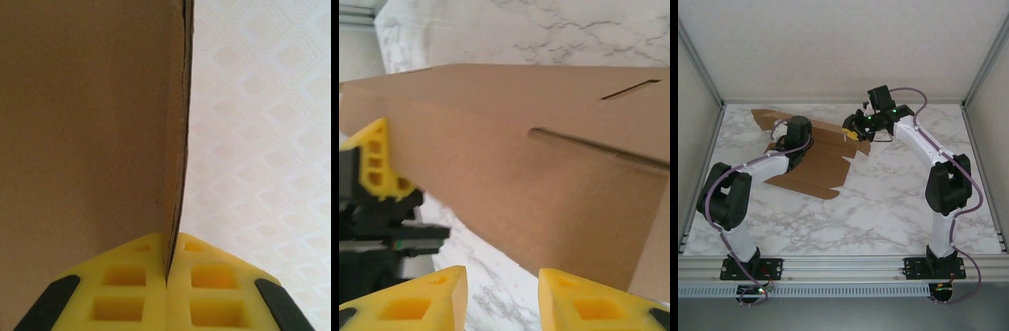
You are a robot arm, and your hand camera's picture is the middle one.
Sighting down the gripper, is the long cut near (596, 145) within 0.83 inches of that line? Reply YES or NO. NO.
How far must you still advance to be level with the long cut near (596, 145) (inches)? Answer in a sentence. Counting only the direction the gripper points, the long cut near (596, 145) is ahead of the jaw tips by 0.8 inches.
